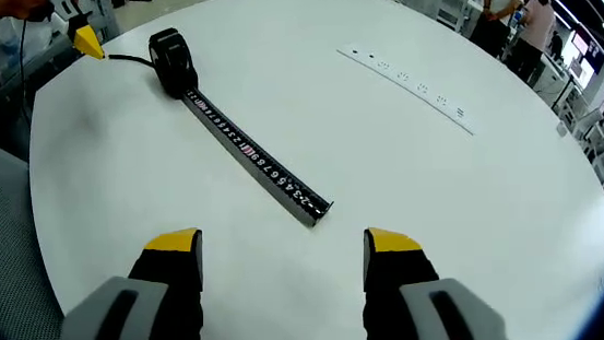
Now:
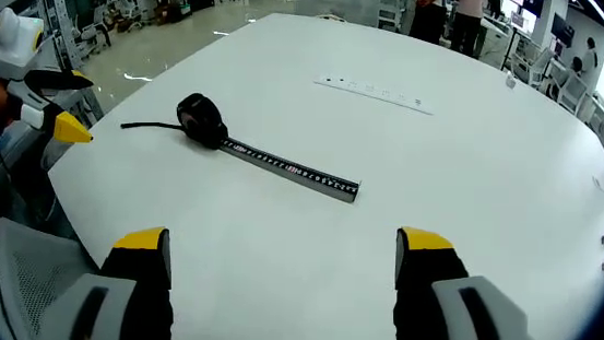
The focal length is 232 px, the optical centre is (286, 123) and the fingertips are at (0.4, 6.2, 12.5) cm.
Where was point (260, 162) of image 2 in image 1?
[215, 128]
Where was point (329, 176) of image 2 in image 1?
[292, 177]
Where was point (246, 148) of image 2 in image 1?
[208, 105]
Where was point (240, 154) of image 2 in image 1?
[199, 112]
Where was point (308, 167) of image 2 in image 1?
[269, 155]
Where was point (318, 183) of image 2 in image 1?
[273, 182]
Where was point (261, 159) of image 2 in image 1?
[218, 124]
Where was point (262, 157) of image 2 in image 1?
[220, 123]
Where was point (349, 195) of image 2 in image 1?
[310, 217]
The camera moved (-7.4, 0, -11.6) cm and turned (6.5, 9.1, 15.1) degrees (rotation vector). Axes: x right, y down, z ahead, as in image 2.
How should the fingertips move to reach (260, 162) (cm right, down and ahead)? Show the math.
Same point in image 1: (215, 128)
Lens distortion: small
Without the rotation = (215, 128) rotated by (-6.5, -9.1, -15.1) degrees = (179, 180)
Disparity in x = 179 − 260 = -81 px
Pixels from centre = 179 − 286 = -107 px
Depth = (focal length × move right − pixels from centre × move ahead) ÷ disparity = (232 × (-7.4) − (-107) × (-11.6)) ÷ (-81) = (-1716.8 − 1241.2) ÷ (-81) = -2958 ÷ (-81) = 36.5 cm
Right of the camera = (x − centre x) × depth ÷ focal length = (260 − 286) × 36.5 ÷ 232 = -4.1 cm
Down from the camera = (y − centre y) × depth ÷ focal length = (162 − 123) × 36.5 ÷ 232 = 6.1 cm
From the fingertips = (right, down, depth) − fingertips = (-4.1, 6.1, 36.5) − (0.4, 6.2, 12.5) = (-4.5, -0.1, 24.0) cm
Is that point where the fingertips would close? no
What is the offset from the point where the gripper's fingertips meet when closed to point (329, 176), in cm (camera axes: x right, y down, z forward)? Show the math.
Same point in image 1: (292, 177)
Lens distortion: small
Without the rotation = (292, 177) rotated by (-6.5, -9.1, -15.1) degrees = (273, 207)
Disparity in x = 273 − 329 = -56 px
Pixels from centre = 273 − 286 = -13 px
Depth = (focal length × move right − pixels from centre × move ahead) ÷ disparity = (232 × (-7.4) − (-13) × (-11.6)) ÷ (-56) = (-1716.8 − 150.8) ÷ (-56) = -1867.6 ÷ (-56) = 33.4 cm
Right of the camera ≈ 6.4 cm
Down from the camera ≈ 7.9 cm
From the fingertips = (right, down, depth) − fingertips = (6.4, 7.9, 33.4) − (0.4, 6.2, 12.5) = (6.0, 1.7, 20.9) cm
Is that point where the fingertips would close? no
